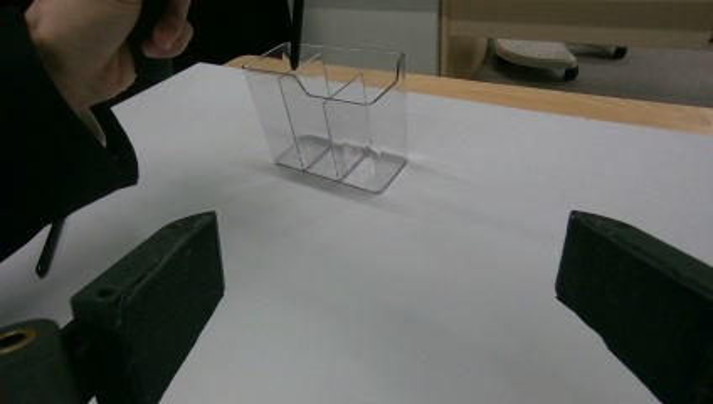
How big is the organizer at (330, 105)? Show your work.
Physical size ≈ 13.1 cm
Opposite edges: (261, 117), (406, 117)
Size in the image = 406 - 261 = 145 px
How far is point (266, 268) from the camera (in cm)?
27.1
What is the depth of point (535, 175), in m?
0.309
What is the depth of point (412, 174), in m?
0.332
